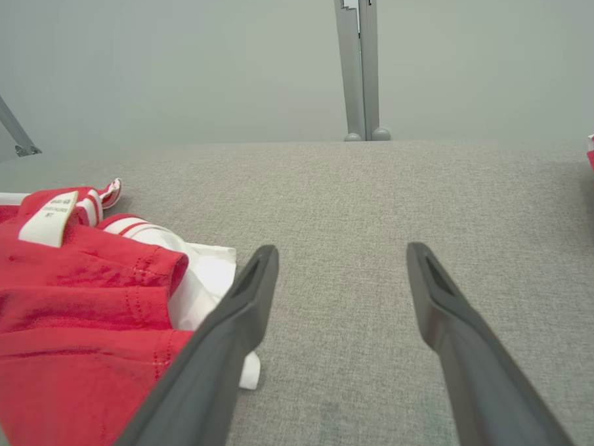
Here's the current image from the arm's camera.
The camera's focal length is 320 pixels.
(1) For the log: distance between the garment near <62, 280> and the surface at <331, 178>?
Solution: 8.7 in
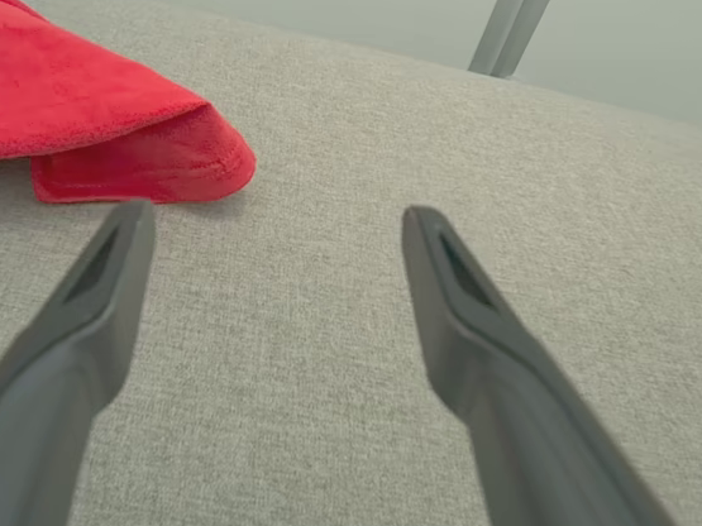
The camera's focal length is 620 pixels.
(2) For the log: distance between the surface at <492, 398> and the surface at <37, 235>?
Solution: 7.8 in
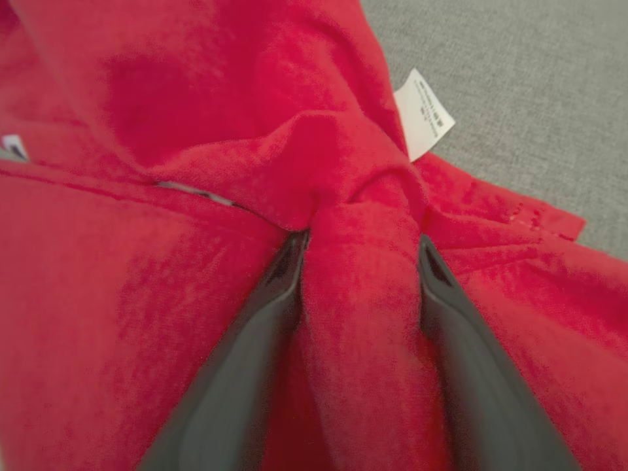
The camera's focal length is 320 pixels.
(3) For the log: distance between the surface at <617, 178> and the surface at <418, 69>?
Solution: 2.7 in
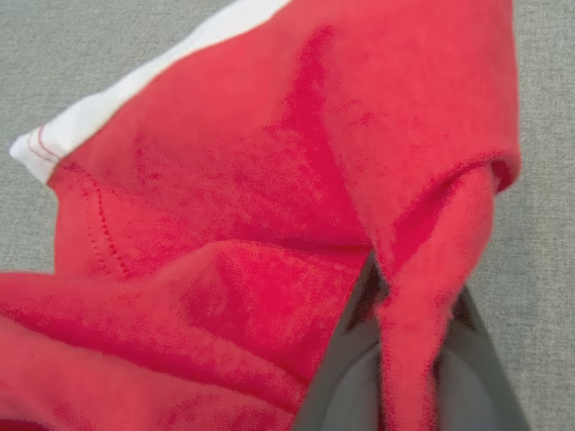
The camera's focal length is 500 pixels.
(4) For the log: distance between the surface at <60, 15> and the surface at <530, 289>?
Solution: 11.8 in
